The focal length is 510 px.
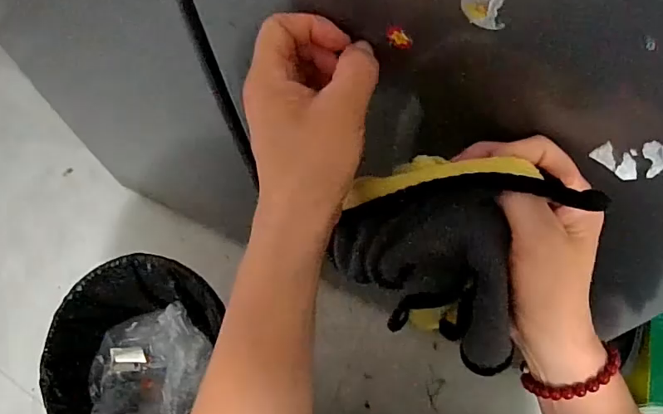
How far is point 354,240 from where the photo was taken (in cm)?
32.8

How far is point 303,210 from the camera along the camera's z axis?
25.5 centimetres

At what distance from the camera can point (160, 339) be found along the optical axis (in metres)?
0.60

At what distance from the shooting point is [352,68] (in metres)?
0.26

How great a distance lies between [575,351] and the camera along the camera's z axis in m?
0.25

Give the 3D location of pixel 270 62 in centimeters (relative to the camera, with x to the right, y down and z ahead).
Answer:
(-3.3, -7.7, 26.5)

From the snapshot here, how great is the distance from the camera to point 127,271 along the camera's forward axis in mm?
600

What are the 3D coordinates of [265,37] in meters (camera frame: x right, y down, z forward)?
(-0.038, -0.094, 0.272)

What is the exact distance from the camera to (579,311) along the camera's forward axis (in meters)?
0.25

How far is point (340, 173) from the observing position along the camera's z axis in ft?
0.86

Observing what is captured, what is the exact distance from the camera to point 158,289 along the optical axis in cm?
60.1

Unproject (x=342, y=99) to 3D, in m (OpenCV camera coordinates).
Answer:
(0.005, -0.055, 0.258)
